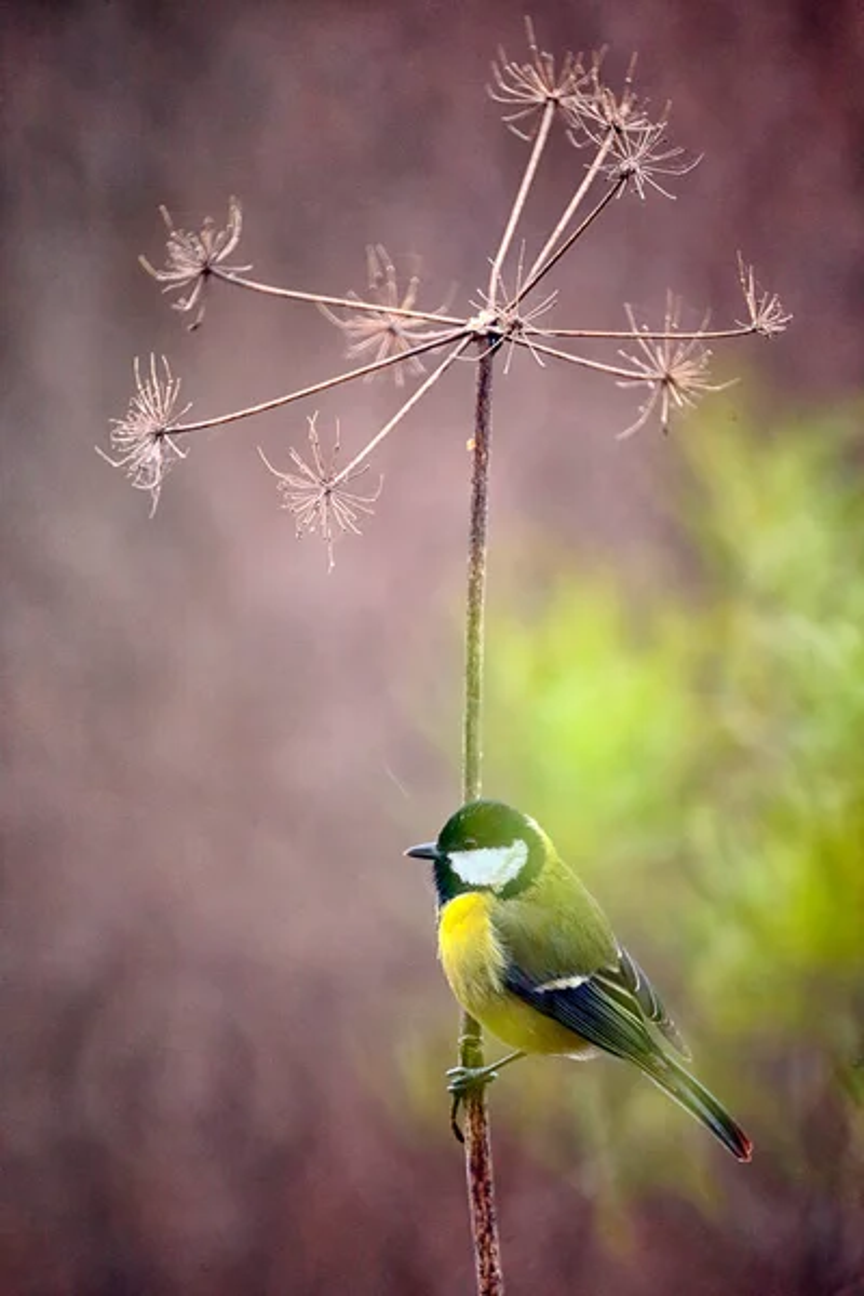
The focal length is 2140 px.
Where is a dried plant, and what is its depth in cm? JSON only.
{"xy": [443, 333], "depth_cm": 55.8}
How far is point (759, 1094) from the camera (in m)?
0.89
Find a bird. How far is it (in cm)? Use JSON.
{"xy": [549, 960], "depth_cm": 71.8}
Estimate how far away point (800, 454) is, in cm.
87.5
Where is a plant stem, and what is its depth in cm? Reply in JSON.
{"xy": [474, 785], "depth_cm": 53.1}
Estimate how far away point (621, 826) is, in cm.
85.2
